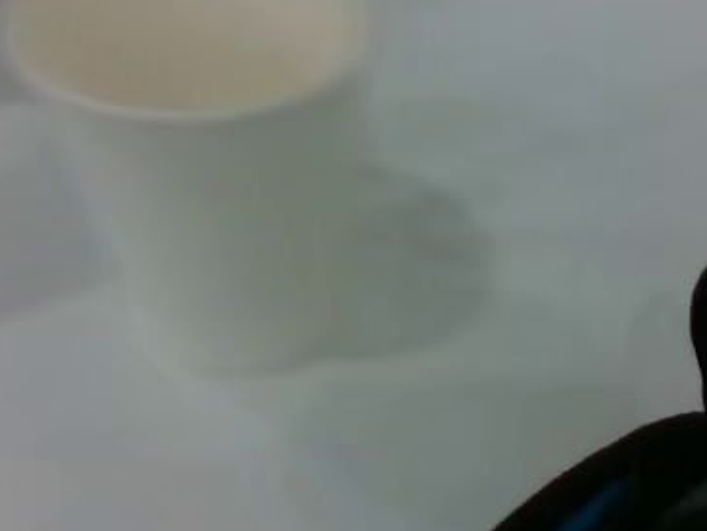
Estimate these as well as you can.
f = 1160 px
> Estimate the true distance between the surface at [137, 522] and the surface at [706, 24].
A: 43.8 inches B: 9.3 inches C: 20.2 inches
B
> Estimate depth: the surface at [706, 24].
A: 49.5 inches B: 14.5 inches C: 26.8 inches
B
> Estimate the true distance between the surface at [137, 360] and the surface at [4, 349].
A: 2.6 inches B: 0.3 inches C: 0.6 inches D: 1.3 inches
D
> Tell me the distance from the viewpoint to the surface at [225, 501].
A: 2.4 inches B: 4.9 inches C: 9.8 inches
C
